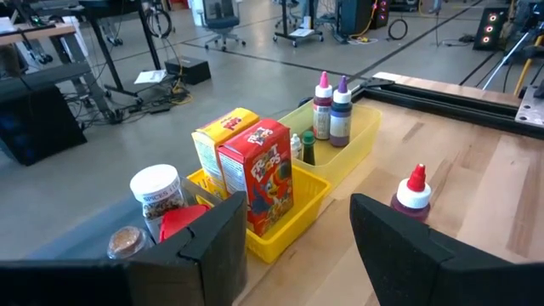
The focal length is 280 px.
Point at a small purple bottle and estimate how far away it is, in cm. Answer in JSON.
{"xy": [341, 109], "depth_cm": 43.7}
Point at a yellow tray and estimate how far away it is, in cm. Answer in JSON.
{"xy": [267, 246], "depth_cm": 26.5}
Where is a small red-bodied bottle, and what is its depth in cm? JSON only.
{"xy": [410, 199], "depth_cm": 24.6}
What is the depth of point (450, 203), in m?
0.355
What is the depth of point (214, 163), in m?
0.305
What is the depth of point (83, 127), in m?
2.452
